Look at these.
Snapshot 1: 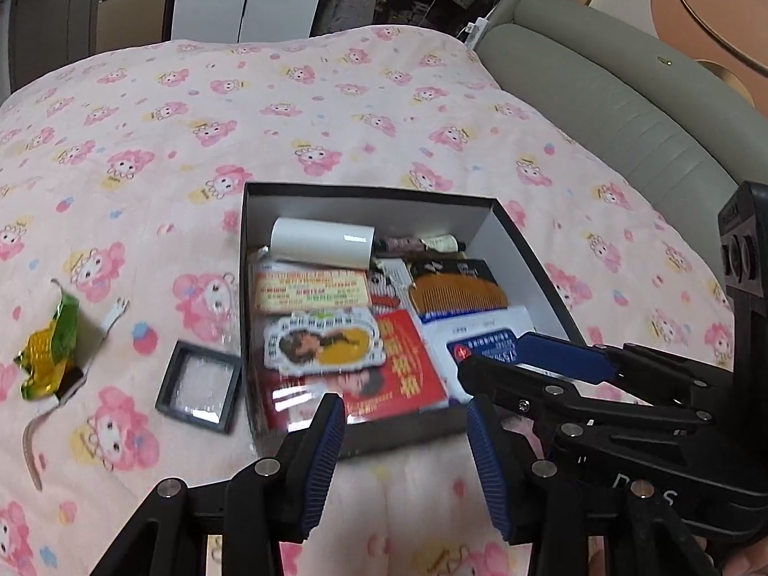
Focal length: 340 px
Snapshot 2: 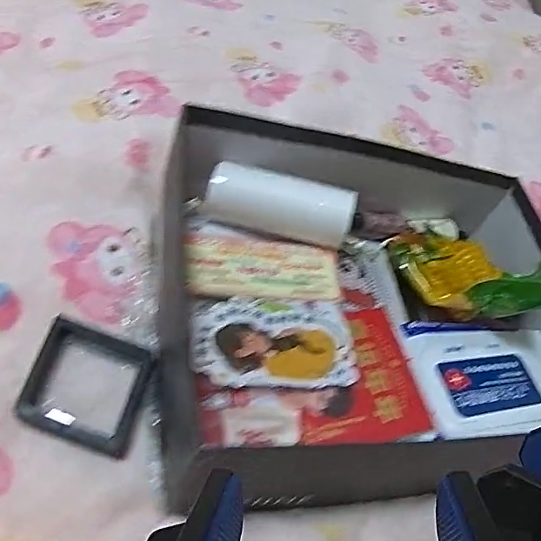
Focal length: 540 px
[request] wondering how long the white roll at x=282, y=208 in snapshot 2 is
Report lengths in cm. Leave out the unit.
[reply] 10.3
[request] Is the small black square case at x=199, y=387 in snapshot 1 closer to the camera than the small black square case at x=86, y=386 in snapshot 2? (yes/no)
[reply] Yes
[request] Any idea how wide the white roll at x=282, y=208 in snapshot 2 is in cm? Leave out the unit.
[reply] 4.4
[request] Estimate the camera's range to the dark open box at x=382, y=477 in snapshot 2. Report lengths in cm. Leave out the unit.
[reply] 29.7
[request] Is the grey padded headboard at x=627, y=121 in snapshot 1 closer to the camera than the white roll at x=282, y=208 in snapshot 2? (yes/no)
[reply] No
